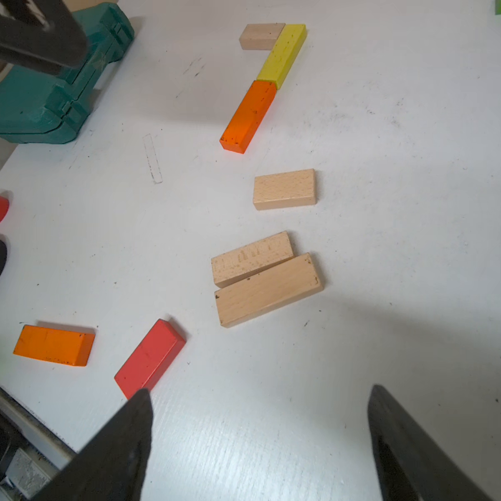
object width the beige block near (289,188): 3 cm
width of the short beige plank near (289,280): 3 cm
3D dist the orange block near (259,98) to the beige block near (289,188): 13 cm
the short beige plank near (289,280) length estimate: 9 cm
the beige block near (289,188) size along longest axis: 6 cm
